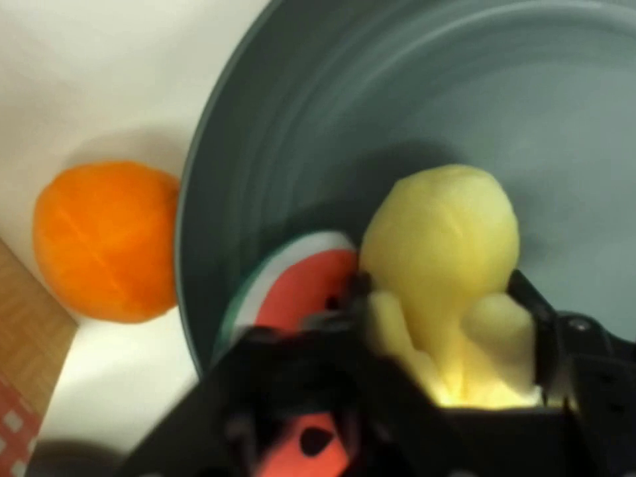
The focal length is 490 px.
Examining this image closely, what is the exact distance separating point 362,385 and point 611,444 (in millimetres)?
43

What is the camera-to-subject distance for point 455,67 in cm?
16.3

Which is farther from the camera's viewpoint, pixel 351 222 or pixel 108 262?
pixel 351 222

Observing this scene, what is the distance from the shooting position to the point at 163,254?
15.8 centimetres

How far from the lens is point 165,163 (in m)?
0.187

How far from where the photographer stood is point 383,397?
91 millimetres

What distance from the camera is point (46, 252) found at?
0.157 m

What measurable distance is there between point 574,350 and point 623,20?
11.3cm

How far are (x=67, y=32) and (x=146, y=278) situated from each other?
0.304 ft

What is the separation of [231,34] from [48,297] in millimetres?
128

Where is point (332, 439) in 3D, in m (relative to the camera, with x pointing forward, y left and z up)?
(0.138, -0.004, -0.057)

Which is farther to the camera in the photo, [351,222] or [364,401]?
[351,222]

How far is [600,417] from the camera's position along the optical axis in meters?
0.083

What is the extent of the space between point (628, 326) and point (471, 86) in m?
0.116

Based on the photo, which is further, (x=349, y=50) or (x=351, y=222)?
(x=351, y=222)

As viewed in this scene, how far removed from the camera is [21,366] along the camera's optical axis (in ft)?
0.529

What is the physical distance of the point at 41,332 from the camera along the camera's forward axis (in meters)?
0.183

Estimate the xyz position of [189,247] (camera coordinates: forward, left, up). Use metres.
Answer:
(0.160, 0.042, -0.003)

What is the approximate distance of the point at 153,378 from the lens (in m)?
0.217

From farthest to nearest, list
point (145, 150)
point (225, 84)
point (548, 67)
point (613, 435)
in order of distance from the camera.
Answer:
point (145, 150) > point (548, 67) > point (225, 84) > point (613, 435)

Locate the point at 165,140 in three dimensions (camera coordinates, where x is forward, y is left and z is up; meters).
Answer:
(0.184, 0.057, 0.037)

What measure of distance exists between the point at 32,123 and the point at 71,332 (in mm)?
83

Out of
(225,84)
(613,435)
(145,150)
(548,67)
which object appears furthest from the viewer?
(145,150)
